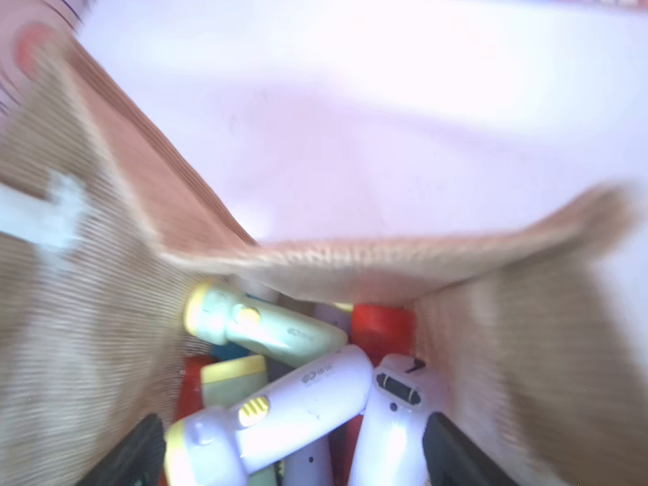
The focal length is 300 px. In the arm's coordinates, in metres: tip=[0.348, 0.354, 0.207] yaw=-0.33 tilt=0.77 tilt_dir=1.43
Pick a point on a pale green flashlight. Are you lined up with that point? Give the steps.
Pale green flashlight: pixel (272, 330)
Going straight down, the gripper lands at: (324, 396)
Error right in the picture ≈ -0.039 m
Error up in the picture ≈ 0.037 m
Picture right, in the arm's axes = (cos(yaw), sin(yaw)) = (cos(-0.33), sin(-0.33)) = (0.946, -0.324)
Picture up, in the arm's axes = (-sin(yaw), cos(yaw)) = (0.324, 0.946)
Move = error right × picture right + error up × picture up = -0.039 × (0.946, -0.324) + 0.037 × (0.324, 0.946) = (-0.025, 0.048) m
Target = tip + move = (0.348, 0.354) + (-0.025, 0.048) = (0.323, 0.402) m
Distance to move = √((-0.025)² + 0.048²) = 0.054 m
Lined up (within 0.02 m)? 0.054 ≥ 0.02, so no
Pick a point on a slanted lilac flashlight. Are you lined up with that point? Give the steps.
Slanted lilac flashlight: pixel (296, 410)
Going straight down, the gripper lands at: (324, 396)
Error right in the picture ≈ -0.016 m
Error up in the picture ≈ -0.006 m
Picture right, in the arm's axes = (cos(yaw), sin(yaw)) = (cos(-0.33), sin(-0.33)) = (0.946, -0.324)
Picture up, in the arm's axes = (-sin(yaw), cos(yaw)) = (0.324, 0.946)
Move = error right × picture right + error up × picture up = -0.016 × (0.946, -0.324) + (-0.006) × (0.324, 0.946) = (-0.017, 0.000) m
Target = tip + move = (0.348, 0.354) + (-0.017, 0.000) = (0.331, 0.354) m
Distance to move = √((-0.017)² + 0.000²) = 0.017 m
Lined up (within 0.02 m)? 0.017 < 0.02, so yes
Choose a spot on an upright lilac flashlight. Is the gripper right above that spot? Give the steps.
Upright lilac flashlight: pixel (390, 438)
Going straight down, the gripper lands at: (324, 396)
Error right in the picture ≈ 0.034 m
Error up in the picture ≈ -0.015 m
Picture right, in the arm's axes = (cos(yaw), sin(yaw)) = (cos(-0.33), sin(-0.33)) = (0.946, -0.324)
Picture up, in the arm's axes = (-sin(yaw), cos(yaw)) = (0.324, 0.946)
Move = error right × picture right + error up × picture up = 0.034 × (0.946, -0.324) + (-0.015) × (0.324, 0.946) = (0.027, -0.025) m
Target = tip + move = (0.348, 0.354) + (0.027, -0.025) = (0.375, 0.329) m
Distance to move = √(0.027² + (-0.025)²) = 0.037 m
Lined up (within 0.02 m)? 0.037 ≥ 0.02, so no
